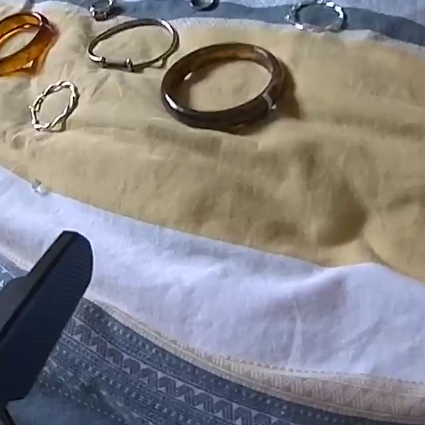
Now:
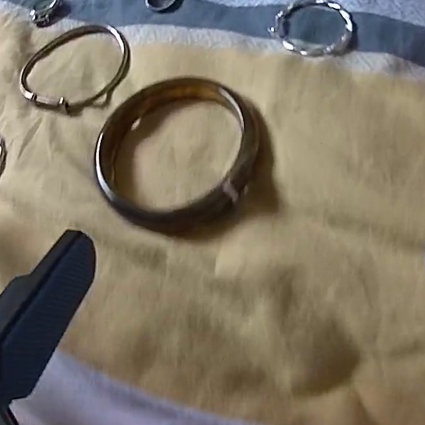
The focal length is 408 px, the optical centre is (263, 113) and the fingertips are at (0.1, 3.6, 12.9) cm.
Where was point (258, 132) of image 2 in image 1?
[283, 69]
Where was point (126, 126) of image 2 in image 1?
[181, 76]
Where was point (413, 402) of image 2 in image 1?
[412, 247]
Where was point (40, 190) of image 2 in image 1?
[115, 113]
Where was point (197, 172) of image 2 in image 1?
[240, 96]
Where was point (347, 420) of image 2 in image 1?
[364, 258]
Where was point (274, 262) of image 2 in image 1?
[301, 140]
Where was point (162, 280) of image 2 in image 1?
[216, 160]
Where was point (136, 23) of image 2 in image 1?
[183, 17]
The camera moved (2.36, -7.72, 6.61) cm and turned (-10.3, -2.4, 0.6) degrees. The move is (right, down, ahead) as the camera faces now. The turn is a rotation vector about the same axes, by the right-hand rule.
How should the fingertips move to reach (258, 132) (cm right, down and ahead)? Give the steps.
In image 1: (283, 69)
Lens distortion: small
Without the rotation = (283, 69) rotated by (10.3, 2.4, -0.6) degrees = (300, -8)
Shift in y = -8 − 132 = -140 px
Pixels from centre = -8 − 113 = -121 px
Depth = (focal length × move down − pixels from centre × move ahead) ÷ shift = (408 × (-7.72) − (-121) × 6.61) ÷ (-140) = (-3149.76 − (-799.81)) ÷ (-140) = -2349.95 ÷ (-140) = 16.8 cm
Right of the camera = (x − centre x) × depth ÷ focal length = (258 − 263) × 16.8 ÷ 408 = -0.2 cm
Down from the camera = (y − centre y) × depth ÷ focal length = (132 − 113) × 16.8 ÷ 408 = 0.8 cm
Offset = (right, down, depth) − fingertips = (-0.2, 0.8, 16.8) − (0.1, 3.6, 12.9) = (-0.3, -2.8, 3.9) cm
Between the fingers? no
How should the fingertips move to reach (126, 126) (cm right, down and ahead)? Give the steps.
In image 1: (181, 76)
Lens distortion: small
Without the rotation = (181, 76) rotated by (10.3, 2.4, -0.6) degrees = (196, 1)
Shift in y = 1 − 126 = -125 px
Pixels from centre = 1 − 113 = -112 px
Depth = (focal length × move down − pixels from centre × move ahead) ÷ shift = (408 × (-7.72) − (-112) × 6.61) ÷ (-125) = (-3149.76 − (-740.32)) ÷ (-125) = -2409.44 ÷ (-125) = 19.3 cm
Right of the camera ≈ -6.7 cm
Down from the camera ≈ 0.7 cm
Offset = (right, down, depth) − fingertips = (-6.7, 0.7, 19.3) − (0.1, 3.6, 12.9) = (-6.8, -2.9, 6.4) cm
Between the fingers? no
